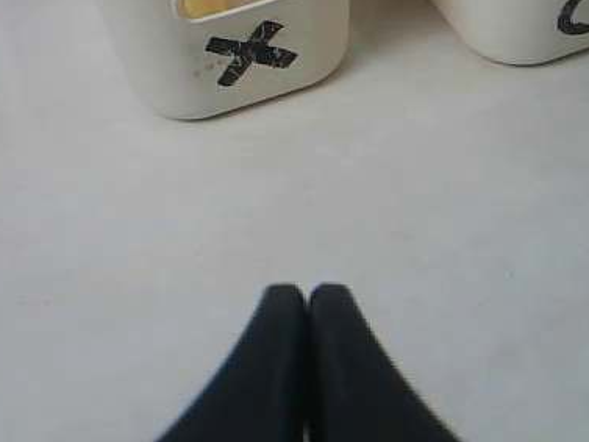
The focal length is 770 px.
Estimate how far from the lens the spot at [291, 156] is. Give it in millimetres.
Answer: around 496 millimetres
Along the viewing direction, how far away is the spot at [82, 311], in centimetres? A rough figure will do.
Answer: around 45 centimetres
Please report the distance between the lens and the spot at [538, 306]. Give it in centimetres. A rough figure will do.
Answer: around 42 centimetres
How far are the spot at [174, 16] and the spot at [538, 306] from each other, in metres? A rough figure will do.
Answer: around 0.26 metres
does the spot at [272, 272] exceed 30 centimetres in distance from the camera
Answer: yes
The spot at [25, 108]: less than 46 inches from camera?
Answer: yes
